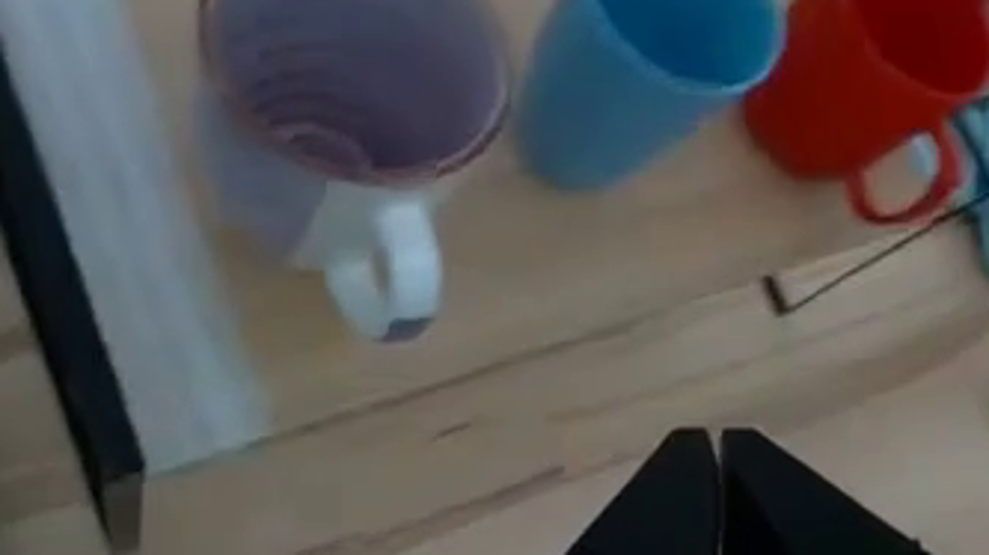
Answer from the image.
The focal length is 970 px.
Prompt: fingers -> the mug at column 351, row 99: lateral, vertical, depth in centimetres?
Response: left: 11.2 centimeters, up: 1.1 centimeters, forward: 25.1 centimeters

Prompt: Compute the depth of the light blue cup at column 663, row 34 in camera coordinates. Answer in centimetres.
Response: 37.2 centimeters

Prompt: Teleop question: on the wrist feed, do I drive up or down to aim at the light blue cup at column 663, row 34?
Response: up

